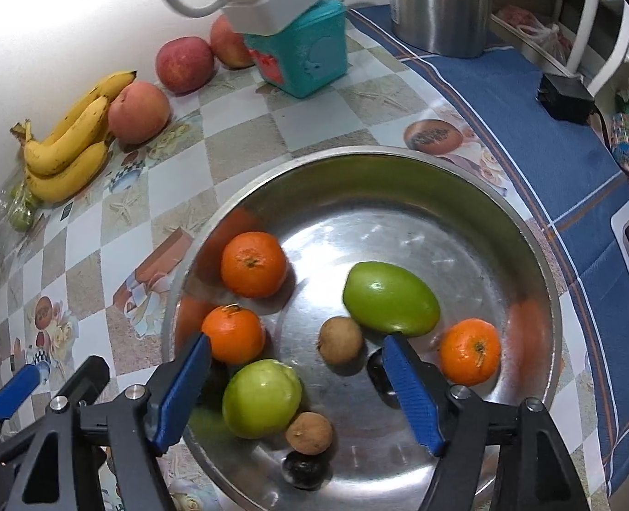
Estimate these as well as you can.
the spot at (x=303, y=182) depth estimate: 0.176 metres
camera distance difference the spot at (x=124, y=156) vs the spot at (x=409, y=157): 0.098 metres
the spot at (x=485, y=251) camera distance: 0.158 metres
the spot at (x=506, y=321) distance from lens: 0.144 metres
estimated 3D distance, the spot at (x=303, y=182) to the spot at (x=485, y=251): 0.126 metres
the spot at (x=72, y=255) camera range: 0.221 metres
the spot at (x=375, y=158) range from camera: 0.167 metres
